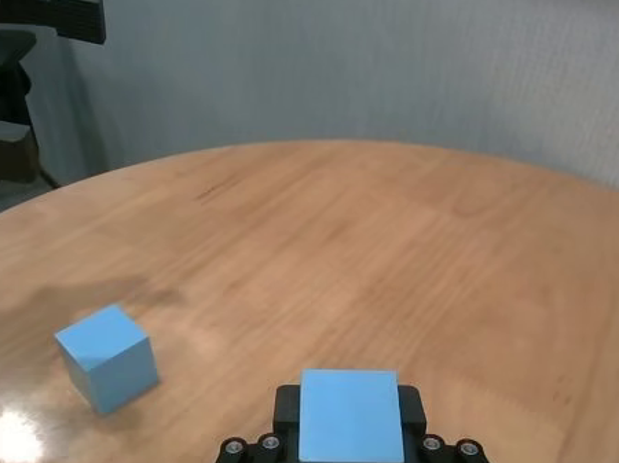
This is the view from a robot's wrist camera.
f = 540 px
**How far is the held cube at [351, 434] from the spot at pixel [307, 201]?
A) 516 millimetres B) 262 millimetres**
B)

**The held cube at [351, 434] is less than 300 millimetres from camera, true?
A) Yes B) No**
A)

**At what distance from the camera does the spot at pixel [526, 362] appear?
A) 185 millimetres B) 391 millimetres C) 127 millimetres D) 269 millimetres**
D)

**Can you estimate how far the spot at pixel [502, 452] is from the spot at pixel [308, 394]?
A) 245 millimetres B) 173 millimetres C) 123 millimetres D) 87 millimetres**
C)

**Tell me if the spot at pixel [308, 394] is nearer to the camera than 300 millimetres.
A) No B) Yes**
B)

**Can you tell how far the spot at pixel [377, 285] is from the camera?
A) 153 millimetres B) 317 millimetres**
B)

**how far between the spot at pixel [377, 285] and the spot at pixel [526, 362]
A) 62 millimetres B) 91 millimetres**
B)

